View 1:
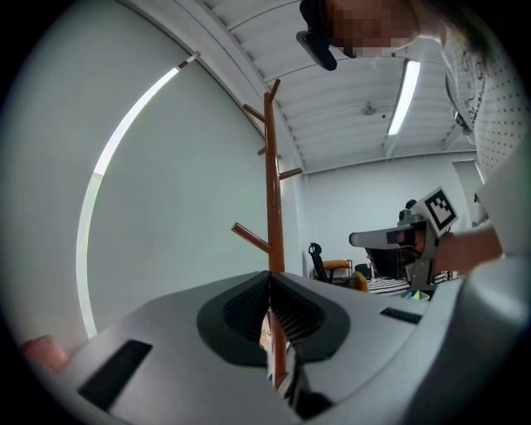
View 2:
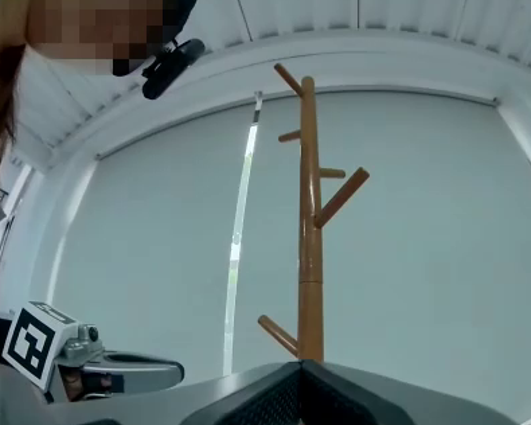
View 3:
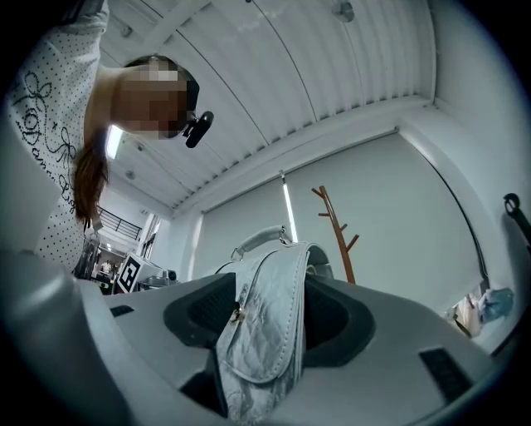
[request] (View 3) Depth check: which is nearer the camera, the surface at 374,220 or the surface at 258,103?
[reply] The surface at 374,220.
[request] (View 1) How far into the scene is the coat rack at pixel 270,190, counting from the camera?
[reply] About 28 cm.
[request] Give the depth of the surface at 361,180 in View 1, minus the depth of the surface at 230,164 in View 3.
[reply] 29 cm.
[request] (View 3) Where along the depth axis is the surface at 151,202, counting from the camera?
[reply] About 219 cm.
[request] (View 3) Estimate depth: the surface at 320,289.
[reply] About 7 cm.
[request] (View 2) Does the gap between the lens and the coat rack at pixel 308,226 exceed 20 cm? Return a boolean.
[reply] True
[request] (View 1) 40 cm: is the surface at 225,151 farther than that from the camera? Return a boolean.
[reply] True
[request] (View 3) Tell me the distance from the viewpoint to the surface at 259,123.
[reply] About 138 cm.
